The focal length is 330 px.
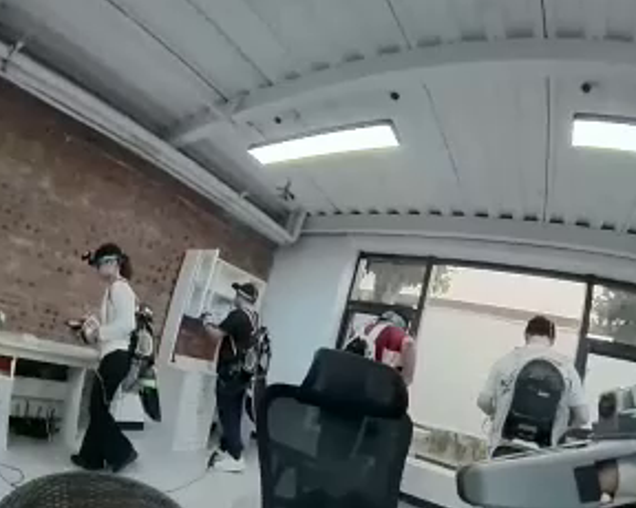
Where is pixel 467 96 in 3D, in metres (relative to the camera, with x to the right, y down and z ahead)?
(0.892, -1.050, 2.032)

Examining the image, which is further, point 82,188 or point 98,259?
point 82,188

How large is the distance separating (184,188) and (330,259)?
1.814 m

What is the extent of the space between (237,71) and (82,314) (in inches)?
90.65

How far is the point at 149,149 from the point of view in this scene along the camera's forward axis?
2.940 metres

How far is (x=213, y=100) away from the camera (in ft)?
9.111

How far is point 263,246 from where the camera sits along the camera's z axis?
4497 mm

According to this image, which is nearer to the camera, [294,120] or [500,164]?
[500,164]

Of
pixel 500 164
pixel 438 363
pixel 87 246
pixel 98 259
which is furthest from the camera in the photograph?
pixel 438 363

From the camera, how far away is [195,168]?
320.3 centimetres

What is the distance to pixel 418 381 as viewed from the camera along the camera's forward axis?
3.184 meters

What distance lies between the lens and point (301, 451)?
0.772 meters

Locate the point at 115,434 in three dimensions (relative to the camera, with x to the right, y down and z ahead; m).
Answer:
(-1.448, 1.126, 1.932)

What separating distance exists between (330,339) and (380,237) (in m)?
1.331

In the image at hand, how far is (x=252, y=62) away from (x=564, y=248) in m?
3.035

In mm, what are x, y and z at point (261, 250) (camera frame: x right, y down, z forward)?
(-726, -53, 4456)

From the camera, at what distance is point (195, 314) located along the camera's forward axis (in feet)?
10.954

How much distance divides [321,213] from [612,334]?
352.2cm

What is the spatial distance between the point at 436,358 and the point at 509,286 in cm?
108.7

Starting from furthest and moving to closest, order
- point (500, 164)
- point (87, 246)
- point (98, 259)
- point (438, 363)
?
point (438, 363) > point (87, 246) > point (500, 164) > point (98, 259)

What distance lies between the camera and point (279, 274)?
449.6 cm

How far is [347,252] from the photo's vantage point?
4067 mm

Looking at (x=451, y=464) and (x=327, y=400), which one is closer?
(x=327, y=400)
